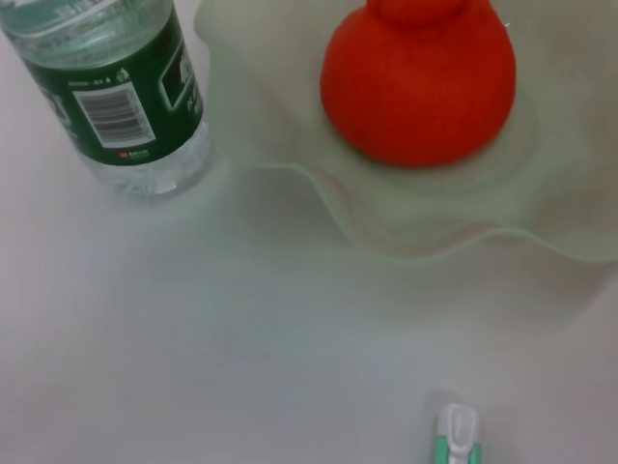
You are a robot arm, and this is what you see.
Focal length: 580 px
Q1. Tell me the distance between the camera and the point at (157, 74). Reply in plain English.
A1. The point at (157, 74) sits about 21.7 cm away.

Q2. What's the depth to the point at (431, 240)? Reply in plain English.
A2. That's 25.4 cm.

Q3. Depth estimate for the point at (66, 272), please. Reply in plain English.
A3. Roughly 25.4 cm from the viewpoint.

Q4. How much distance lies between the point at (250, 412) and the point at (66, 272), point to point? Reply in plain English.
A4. Somewhere around 10.3 cm.

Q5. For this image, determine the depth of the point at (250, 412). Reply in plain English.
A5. The camera is 22.0 cm from the point at (250, 412).

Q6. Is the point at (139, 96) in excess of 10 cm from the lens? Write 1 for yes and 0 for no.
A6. 1

